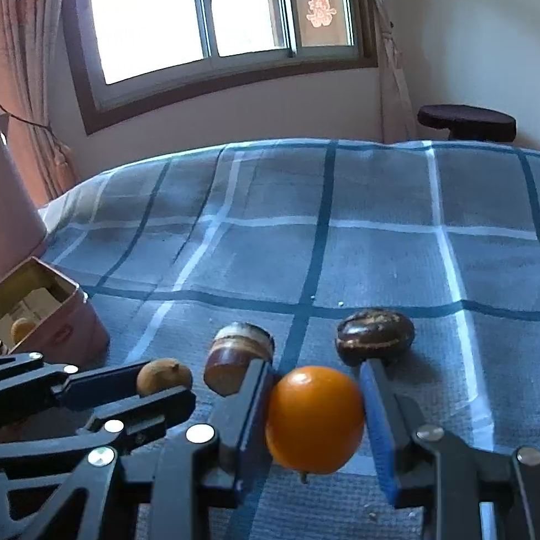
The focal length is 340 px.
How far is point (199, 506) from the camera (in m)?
0.054
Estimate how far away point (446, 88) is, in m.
2.017
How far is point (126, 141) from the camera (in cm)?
102.9
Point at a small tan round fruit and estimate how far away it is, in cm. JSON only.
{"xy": [158, 375], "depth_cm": 14.4}
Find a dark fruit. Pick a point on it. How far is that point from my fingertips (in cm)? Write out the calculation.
Where the fingertips would meet: at (315, 376), depth ≈ 12.9 cm
Dark fruit: at (382, 335), depth ≈ 16.7 cm
Forward = object depth - fingertip depth = 16.7 - 12.9 = 3.8 cm
Right of the fingertips ≈ 3.4 cm
Down from the fingertips ≈ -1.0 cm
Distance = sqrt(forward^2 + right^2 + down^2) = sqrt(3.8^2 + 3.4^2 + (-1.0)^2) = 5.2 cm
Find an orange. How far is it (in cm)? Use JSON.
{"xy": [315, 410], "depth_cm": 10.3}
